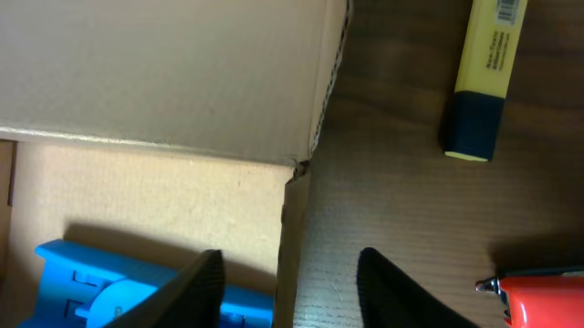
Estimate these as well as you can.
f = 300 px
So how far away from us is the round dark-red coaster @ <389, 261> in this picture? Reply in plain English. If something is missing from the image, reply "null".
null

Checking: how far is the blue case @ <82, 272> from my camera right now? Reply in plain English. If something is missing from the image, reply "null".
Along the camera's viewing axis, the blue case @ <82, 272> is 0.165 m out.

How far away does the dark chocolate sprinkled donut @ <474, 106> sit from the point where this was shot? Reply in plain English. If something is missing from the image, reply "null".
null

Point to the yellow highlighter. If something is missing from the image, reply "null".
<483, 77>

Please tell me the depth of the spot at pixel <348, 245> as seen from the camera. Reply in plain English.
The photo places the spot at pixel <348, 245> at a depth of 0.174 m.

